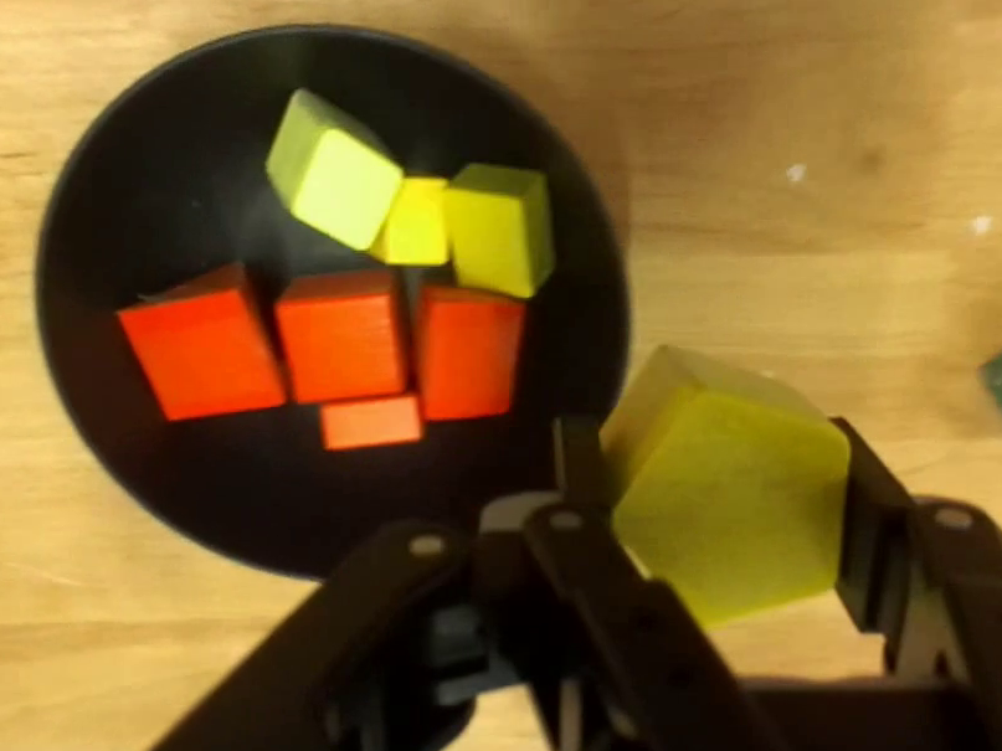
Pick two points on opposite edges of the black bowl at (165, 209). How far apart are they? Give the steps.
Physical size: about 16.8 cm
Opposite edges: (53, 375), (601, 204)
Size in the image = sqrt((601 - 53)^2 + (375 - 204)^2) = 574 px
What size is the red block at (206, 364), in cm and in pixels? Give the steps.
Physical size: about 4.3 cm
Opposite edges: (178, 288), (224, 412)
Size in the image = sqrt((224 - 178)^2 + (412 - 288)^2) = 132 px
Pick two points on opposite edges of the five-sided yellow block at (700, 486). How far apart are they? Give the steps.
Physical size: about 3.9 cm
Opposite edges: (615, 478), (844, 501)
Size in the image = sqrt((844 - 615)^2 + (501 - 478)^2) = 230 px
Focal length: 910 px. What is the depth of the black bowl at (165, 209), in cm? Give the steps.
Distance = focal length * physical size / size in the image = 910 * 16.8 / 574 = 26.6 cm
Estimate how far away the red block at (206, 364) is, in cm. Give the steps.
Distance = focal length * physical size / size in the image = 910 * 4.3 / 132 = 29.6 cm
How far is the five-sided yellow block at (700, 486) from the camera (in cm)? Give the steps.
Distance = focal length * physical size / size in the image = 910 * 3.9 / 230 = 15.4 cm
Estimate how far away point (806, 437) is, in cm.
14.4
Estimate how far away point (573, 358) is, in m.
0.300
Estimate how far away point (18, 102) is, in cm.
29.6
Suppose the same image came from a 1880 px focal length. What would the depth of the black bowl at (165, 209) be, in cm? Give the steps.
Distance = focal length * physical size / size in the image = 1880 * 16.8 / 574 = 55.0 cm
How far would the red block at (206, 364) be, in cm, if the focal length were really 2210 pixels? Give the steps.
Distance = focal length * physical size / size in the image = 2210 * 4.3 / 132 = 72.0 cm
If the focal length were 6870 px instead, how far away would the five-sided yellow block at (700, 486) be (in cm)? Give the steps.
Distance = focal length * physical size / size in the image = 6870 * 3.9 / 230 = 116.5 cm
